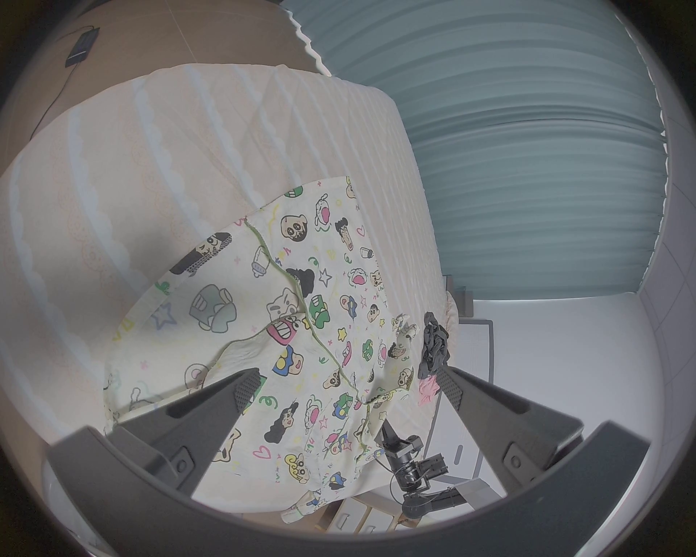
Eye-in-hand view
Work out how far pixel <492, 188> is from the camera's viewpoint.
Around 108 centimetres
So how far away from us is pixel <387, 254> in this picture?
Around 50 centimetres
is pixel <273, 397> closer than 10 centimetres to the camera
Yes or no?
No
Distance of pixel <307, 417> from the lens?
Around 23 centimetres
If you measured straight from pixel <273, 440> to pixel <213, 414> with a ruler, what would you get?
Around 20 centimetres
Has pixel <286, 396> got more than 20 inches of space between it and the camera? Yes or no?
No
